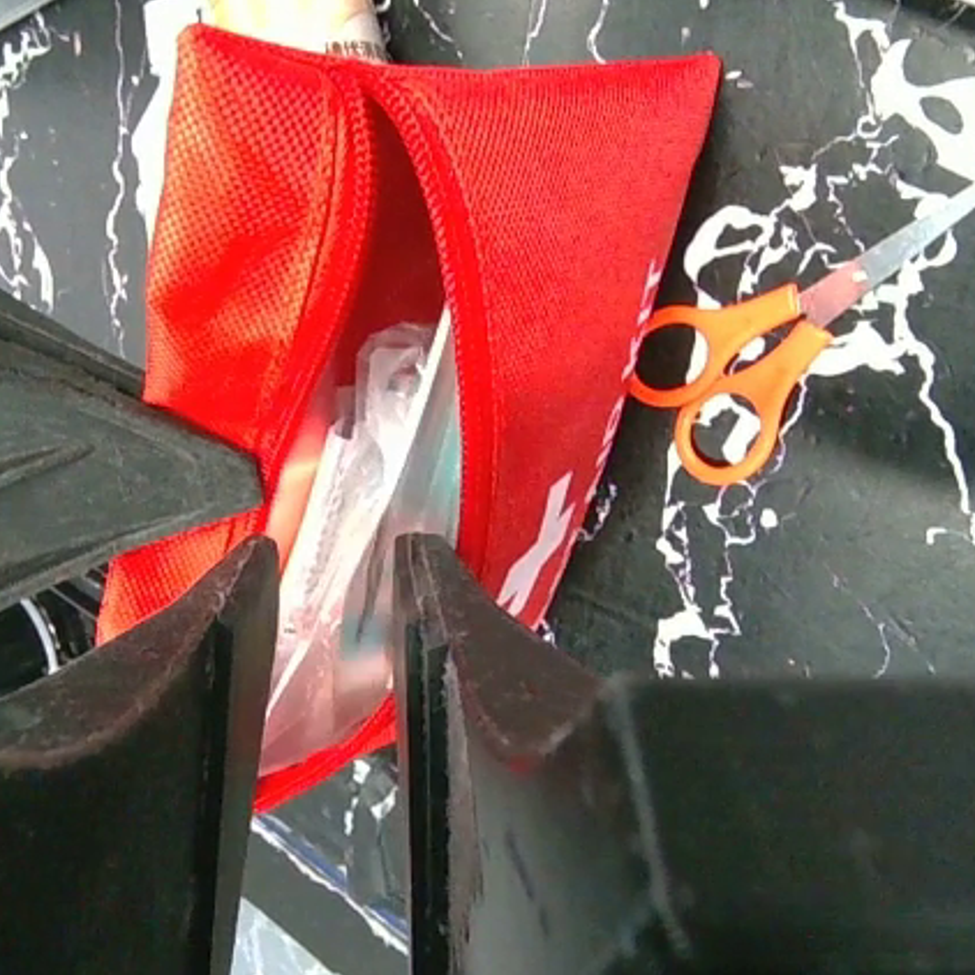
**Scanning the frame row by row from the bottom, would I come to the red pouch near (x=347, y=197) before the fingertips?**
No

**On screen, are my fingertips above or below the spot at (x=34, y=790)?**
Above

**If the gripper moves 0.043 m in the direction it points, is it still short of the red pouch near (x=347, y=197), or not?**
No

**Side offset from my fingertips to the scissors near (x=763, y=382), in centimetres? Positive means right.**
9.7

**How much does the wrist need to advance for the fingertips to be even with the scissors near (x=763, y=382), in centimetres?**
6.1

